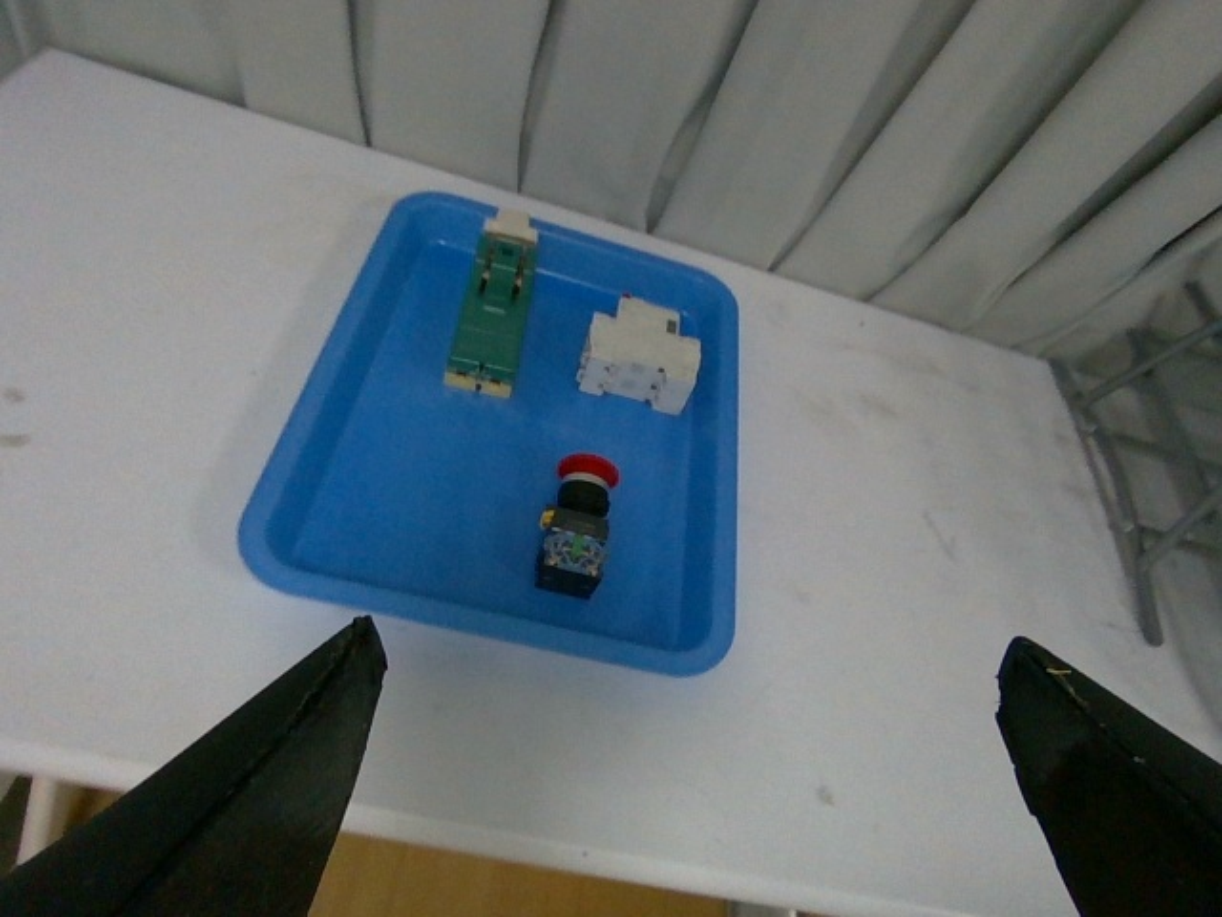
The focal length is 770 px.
The real-world width of the blue tray is close to 25.8 cm.
The true width of the white blocky component at (638, 358) is 7.6 cm.
The blue tray lies at roughly 44.0 cm from the camera.
The distance from the camera to the white blocky component at (638, 358) comes out to 49.9 cm.
